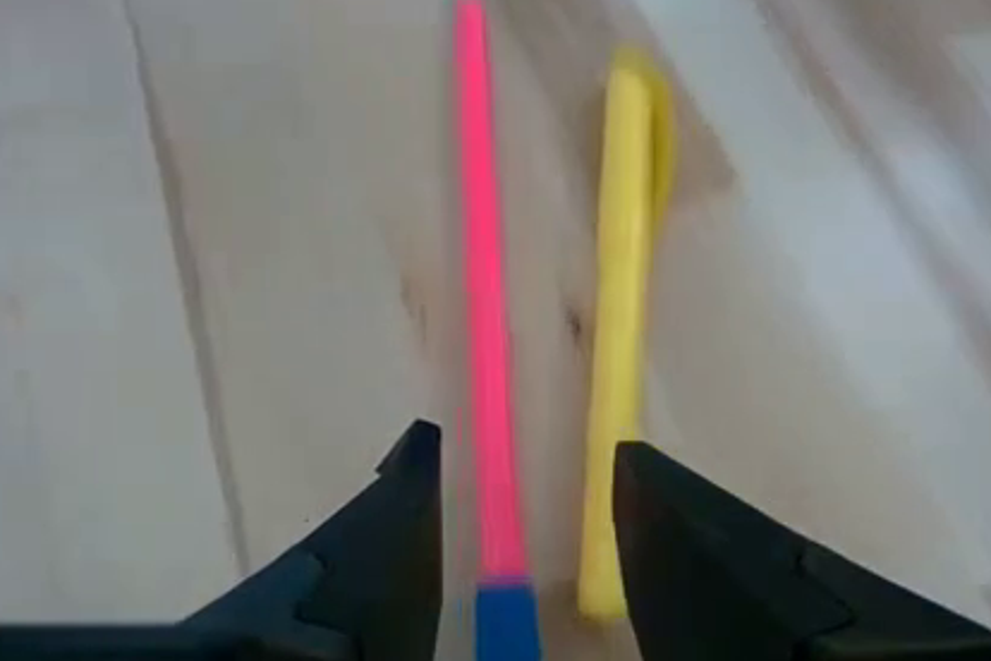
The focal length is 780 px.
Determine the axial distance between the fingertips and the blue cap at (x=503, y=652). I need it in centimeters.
roughly 0.9 centimetres
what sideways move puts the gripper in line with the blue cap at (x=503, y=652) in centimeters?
left: 0.4 centimetres
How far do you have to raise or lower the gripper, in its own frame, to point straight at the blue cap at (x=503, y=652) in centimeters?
down: 3.7 centimetres
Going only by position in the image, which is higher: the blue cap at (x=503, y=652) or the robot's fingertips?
the robot's fingertips
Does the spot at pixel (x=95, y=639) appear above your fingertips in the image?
no
